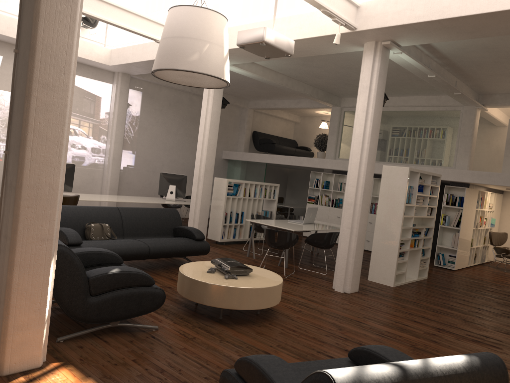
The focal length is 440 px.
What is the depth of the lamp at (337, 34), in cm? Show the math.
Endpoints: (340, 24), (334, 44)
Real size ≈ 35.7 cm
Size in pixels = sqrt((340 - 334)^2 + (44 - 24)^2) = 21 px
Depth = focal length * real size / size in pixels = 440 * 35.7 / 21 = 748.0 cm
